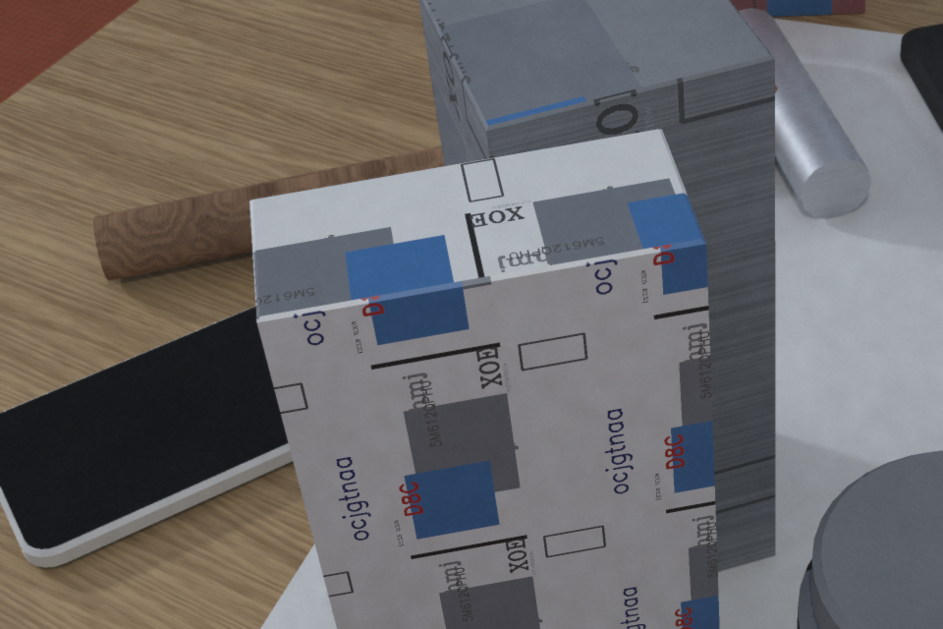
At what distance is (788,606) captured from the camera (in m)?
0.512

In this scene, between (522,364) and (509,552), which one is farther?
(509,552)

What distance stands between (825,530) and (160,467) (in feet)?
0.832

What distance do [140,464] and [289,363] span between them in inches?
9.63

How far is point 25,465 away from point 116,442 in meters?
0.031

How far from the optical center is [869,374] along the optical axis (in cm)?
58.1

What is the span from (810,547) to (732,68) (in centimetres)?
18.0

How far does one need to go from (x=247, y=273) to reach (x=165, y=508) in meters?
0.127

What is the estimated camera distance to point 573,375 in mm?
359

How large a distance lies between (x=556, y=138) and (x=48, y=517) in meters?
0.245

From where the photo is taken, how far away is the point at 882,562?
1.286 ft

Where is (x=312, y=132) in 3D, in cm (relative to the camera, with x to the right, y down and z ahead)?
(-6.7, -7.7, 73.0)

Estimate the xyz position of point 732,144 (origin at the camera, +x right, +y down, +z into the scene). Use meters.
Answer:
(0.064, -0.041, 0.423)

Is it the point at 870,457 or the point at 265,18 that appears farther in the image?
the point at 265,18

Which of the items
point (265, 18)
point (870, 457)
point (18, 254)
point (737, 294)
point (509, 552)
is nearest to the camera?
point (509, 552)

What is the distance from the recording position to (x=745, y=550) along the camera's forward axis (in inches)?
20.51

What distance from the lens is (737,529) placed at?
51.4 centimetres

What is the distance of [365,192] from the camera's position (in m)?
0.366

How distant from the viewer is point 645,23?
0.428 m

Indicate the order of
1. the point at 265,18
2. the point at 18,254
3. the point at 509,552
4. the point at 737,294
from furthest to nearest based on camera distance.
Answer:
1. the point at 265,18
2. the point at 18,254
3. the point at 737,294
4. the point at 509,552

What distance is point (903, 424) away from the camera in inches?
22.12

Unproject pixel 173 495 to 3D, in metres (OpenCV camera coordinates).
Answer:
(-0.097, 0.059, 0.564)
